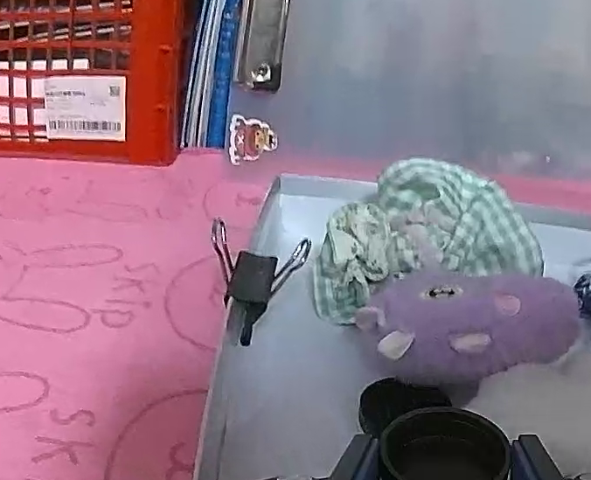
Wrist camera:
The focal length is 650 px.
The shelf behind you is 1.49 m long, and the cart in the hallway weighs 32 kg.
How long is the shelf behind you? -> The shelf behind me is 1.49 m long.
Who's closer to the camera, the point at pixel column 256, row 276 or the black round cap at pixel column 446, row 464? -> the black round cap
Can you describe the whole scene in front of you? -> A light grey tray sits on a pink surface with faint printed outlines, holding a purple plush, a green and white checked fabric item and some round black objects. A black clip with metal handles is at the tray's left edge. Behind it are a red basket with a white label and a grey panel.
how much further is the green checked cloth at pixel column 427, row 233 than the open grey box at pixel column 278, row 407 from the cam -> 5 cm
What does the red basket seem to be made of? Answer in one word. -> Plastic
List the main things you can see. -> Purple plush, green checked fabric item, black clip, grey tray, red basket, round black objects, pink surface
